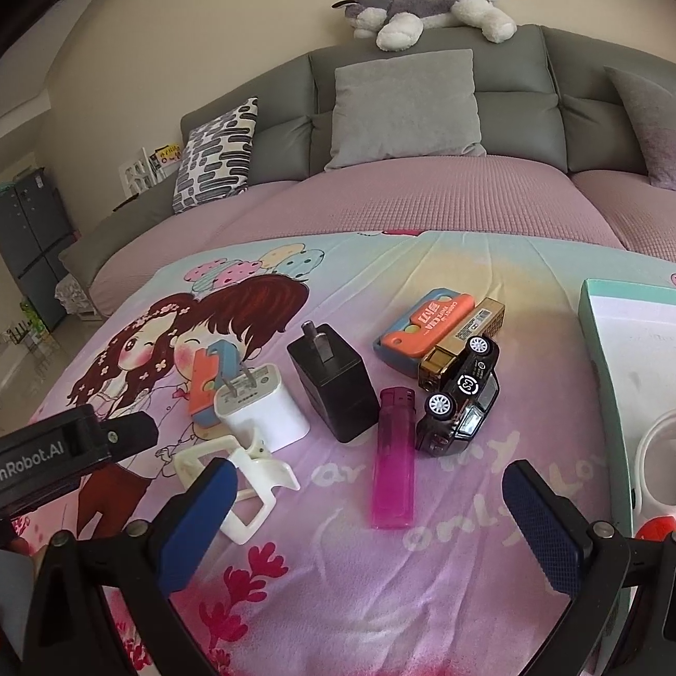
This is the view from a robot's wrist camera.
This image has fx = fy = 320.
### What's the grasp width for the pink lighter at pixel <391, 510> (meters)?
0.02 m

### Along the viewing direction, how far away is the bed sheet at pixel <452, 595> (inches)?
4 in

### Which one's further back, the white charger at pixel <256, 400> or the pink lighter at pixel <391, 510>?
The white charger

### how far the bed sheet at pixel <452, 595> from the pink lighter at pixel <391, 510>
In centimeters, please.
5 cm

